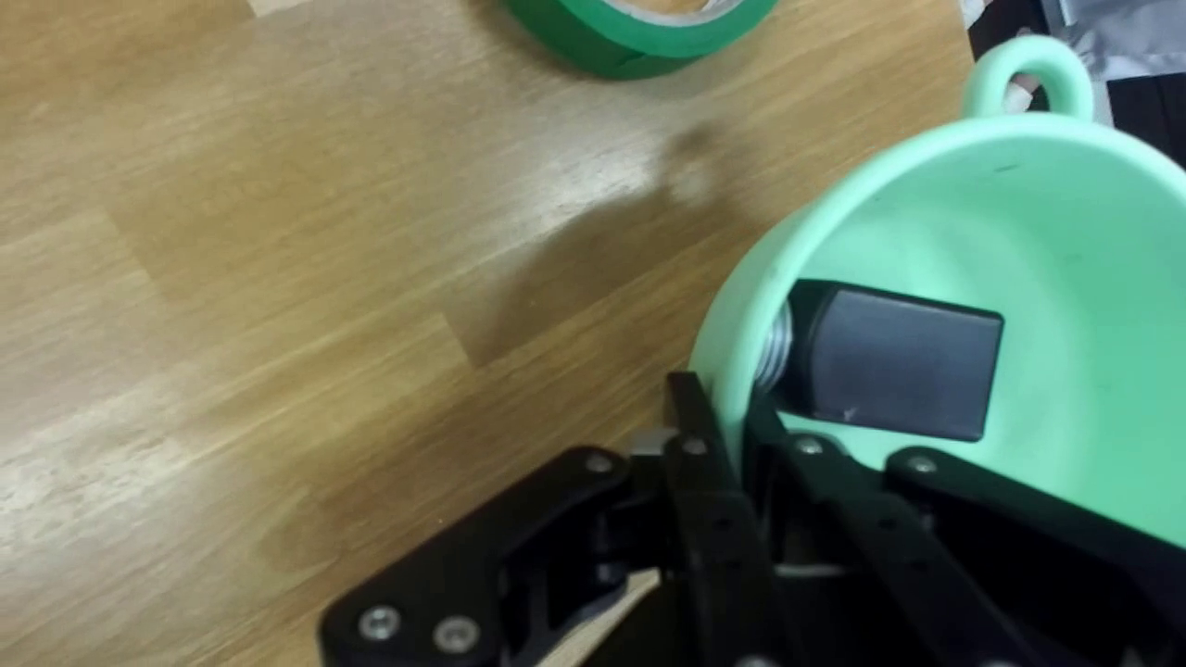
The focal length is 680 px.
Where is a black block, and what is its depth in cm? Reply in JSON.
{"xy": [902, 362], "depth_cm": 16.7}
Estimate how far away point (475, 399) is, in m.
0.198
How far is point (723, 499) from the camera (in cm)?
10.3
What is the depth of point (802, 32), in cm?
23.5
